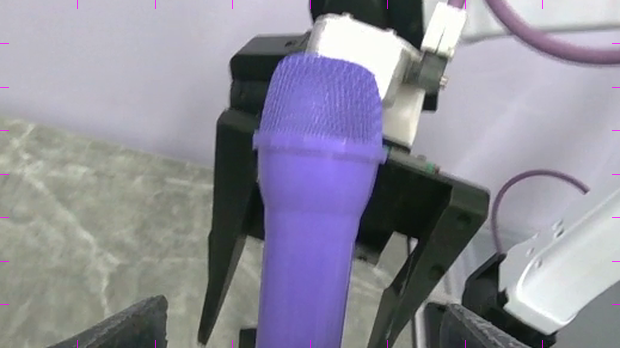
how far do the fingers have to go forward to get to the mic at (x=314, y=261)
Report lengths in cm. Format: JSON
{"result_cm": 3.4}
